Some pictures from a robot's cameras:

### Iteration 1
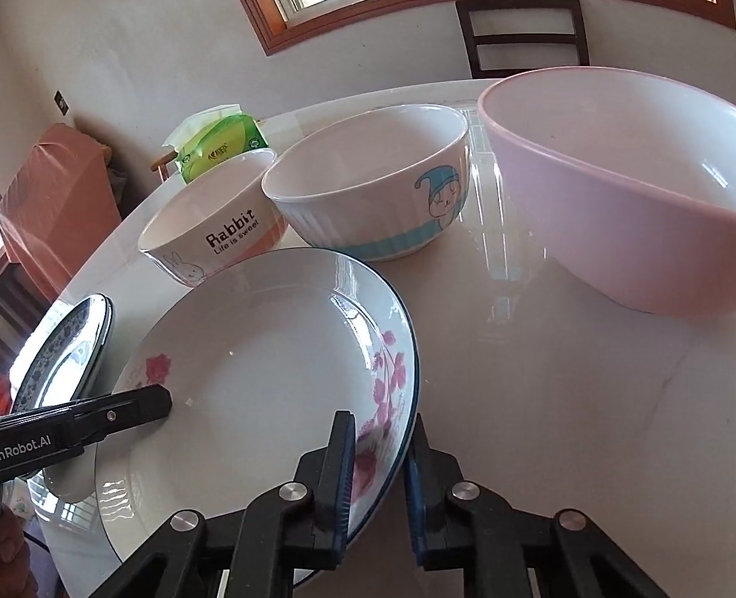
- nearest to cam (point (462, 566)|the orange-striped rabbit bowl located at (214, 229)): point (462, 566)

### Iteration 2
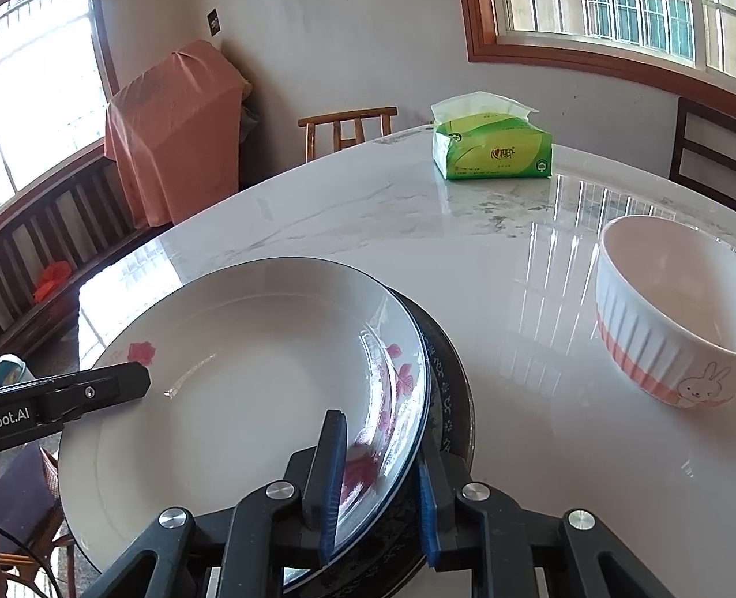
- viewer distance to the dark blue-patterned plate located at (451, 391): 13.1 cm
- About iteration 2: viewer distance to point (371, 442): 12.1 cm
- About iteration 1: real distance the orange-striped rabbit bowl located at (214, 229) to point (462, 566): 18.8 cm
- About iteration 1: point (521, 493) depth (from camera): 9.5 cm
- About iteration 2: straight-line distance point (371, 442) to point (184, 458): 9.1 cm
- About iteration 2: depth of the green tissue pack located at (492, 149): 35.3 cm
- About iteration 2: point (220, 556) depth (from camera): 5.7 cm
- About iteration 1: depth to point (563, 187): 8.1 cm
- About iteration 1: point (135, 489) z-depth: 12.4 cm
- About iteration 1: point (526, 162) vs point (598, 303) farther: point (598, 303)
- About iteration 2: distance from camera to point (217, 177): 187.7 cm
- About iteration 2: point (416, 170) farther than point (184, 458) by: 29.9 cm
